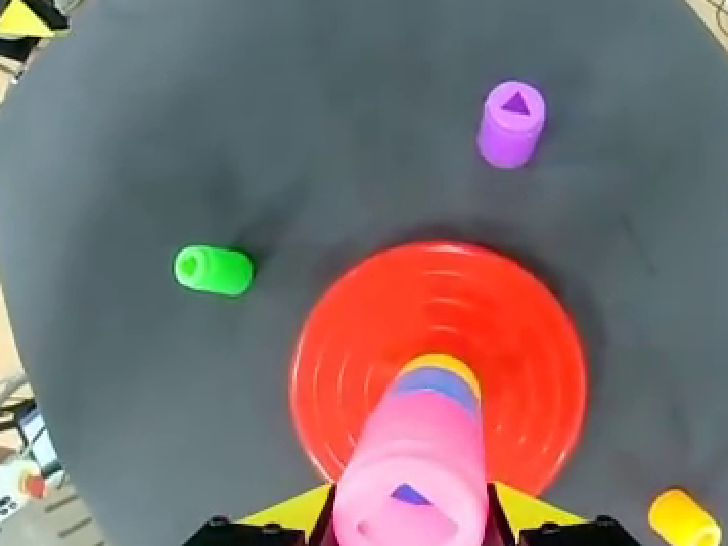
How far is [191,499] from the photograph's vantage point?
0.893 feet

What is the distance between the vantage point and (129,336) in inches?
11.60

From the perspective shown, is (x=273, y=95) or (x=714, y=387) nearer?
(x=714, y=387)

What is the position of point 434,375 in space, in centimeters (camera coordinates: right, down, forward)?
(2.5, 3.7, 15.2)

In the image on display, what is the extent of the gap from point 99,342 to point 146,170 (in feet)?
0.458

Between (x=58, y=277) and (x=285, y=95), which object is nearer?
(x=285, y=95)

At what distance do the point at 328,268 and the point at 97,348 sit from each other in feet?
0.691

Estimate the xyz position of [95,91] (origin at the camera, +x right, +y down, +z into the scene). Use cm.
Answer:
(-26.5, -18.4, 33.4)

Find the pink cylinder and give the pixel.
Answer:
(410, 495)

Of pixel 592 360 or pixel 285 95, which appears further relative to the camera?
pixel 285 95

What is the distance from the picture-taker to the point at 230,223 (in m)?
0.282

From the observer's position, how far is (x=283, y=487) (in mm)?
257

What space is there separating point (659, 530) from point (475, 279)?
203 mm

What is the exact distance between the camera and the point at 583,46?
0.242 metres

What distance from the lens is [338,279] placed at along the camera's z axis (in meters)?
0.261

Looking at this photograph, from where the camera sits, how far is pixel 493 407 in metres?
0.213

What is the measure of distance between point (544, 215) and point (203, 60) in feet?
0.932

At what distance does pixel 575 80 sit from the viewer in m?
0.241
